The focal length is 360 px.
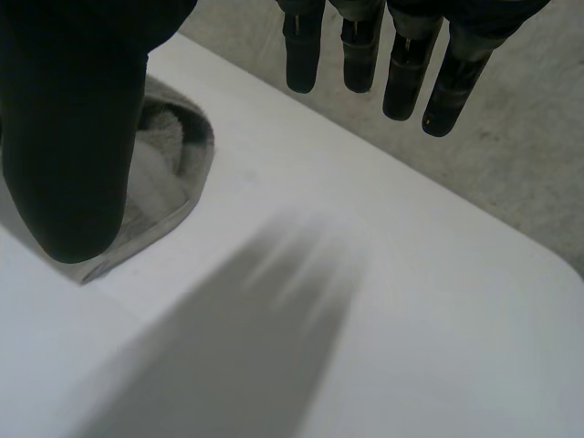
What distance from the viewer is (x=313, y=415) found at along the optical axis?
24.5 centimetres

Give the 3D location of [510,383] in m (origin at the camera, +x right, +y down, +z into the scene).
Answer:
(0.207, 0.157, 0.333)

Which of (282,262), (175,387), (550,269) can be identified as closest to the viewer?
(175,387)

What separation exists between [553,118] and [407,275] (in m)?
0.367

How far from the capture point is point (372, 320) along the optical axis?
327mm

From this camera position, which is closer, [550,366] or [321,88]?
[550,366]

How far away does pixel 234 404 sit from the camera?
232 millimetres

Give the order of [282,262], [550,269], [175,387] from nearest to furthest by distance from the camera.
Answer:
[175,387], [282,262], [550,269]

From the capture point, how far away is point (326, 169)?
518 mm

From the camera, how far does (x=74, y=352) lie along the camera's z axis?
0.717 ft

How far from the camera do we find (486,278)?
0.457 m

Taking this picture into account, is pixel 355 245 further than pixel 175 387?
Yes

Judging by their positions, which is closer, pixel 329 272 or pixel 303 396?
pixel 303 396

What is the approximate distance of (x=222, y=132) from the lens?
1.589 ft

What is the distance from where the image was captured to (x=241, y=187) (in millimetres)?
410

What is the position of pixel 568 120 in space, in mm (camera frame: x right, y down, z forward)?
(416, -141, 529)

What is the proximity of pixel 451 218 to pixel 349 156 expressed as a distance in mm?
184

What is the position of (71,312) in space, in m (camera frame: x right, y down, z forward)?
(-0.143, 0.064, 0.235)

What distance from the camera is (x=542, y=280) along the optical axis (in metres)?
0.511

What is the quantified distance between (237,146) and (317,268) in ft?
0.686

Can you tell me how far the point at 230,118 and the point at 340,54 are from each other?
9.38 inches

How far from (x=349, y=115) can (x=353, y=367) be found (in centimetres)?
47.8

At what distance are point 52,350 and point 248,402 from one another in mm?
125
